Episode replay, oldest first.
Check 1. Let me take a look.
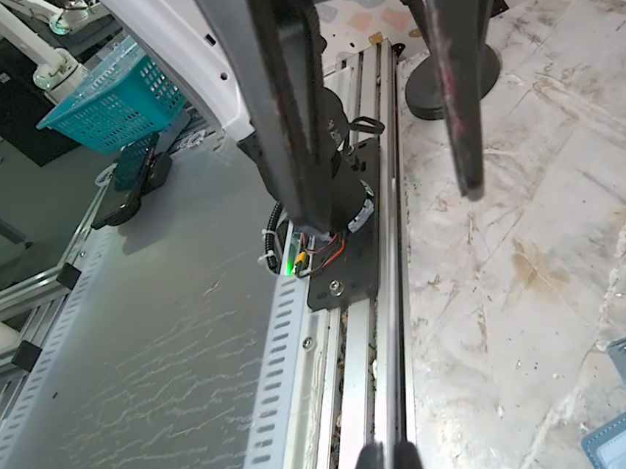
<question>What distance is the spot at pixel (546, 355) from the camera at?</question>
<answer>It's roughly 0.318 meters from the lens.</answer>
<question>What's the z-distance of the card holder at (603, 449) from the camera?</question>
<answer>I'd say 0.267 meters.</answer>
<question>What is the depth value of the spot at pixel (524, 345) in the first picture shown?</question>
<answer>It's about 0.331 meters away.</answer>
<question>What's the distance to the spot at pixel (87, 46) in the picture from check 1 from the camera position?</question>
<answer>Close to 1.214 meters.</answer>
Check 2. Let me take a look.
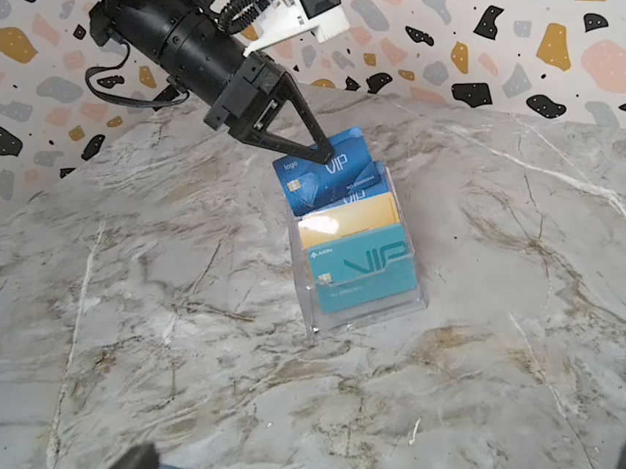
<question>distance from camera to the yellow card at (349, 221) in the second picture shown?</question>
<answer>Approximately 0.443 meters.</answer>
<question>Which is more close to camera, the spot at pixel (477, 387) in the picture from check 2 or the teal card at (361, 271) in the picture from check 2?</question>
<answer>Looks like the spot at pixel (477, 387) in the picture from check 2.</answer>
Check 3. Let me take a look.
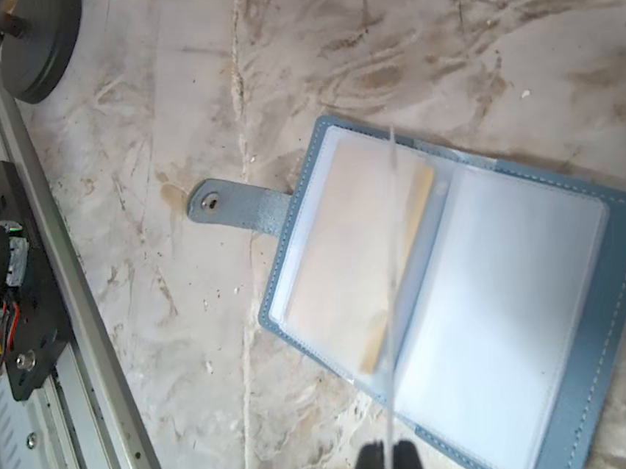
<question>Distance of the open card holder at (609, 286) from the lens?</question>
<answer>Approximately 0.148 meters.</answer>
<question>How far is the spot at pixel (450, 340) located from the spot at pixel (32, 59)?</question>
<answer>They're about 0.432 meters apart.</answer>
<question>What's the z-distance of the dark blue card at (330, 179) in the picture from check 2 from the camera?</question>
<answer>0.450 meters or so.</answer>
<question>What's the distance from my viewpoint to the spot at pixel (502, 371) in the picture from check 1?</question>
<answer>Roughly 0.330 meters from the viewpoint.</answer>
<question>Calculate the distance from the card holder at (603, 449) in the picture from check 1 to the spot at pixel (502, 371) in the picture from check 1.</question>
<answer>Best guess: 0.076 meters.</answer>
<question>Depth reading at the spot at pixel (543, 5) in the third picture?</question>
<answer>Close to 0.180 meters.</answer>
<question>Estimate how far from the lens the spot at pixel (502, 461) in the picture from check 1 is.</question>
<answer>The camera is 0.302 meters from the spot at pixel (502, 461) in the picture from check 1.</answer>
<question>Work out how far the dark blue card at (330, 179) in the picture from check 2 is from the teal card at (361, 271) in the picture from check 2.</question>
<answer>It's about 0.083 meters.</answer>
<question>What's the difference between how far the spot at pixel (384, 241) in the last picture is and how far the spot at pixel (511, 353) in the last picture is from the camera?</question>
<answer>Just about 0.041 meters.</answer>
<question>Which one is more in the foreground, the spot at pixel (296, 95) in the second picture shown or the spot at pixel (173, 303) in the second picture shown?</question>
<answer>The closer one is the spot at pixel (296, 95) in the second picture shown.</answer>
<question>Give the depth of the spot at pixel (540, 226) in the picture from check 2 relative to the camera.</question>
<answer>0.444 meters from the camera.</answer>
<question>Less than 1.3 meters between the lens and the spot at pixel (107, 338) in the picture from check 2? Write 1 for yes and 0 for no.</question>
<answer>1</answer>
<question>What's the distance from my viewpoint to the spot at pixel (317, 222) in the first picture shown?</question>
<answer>Roughly 0.100 meters.</answer>
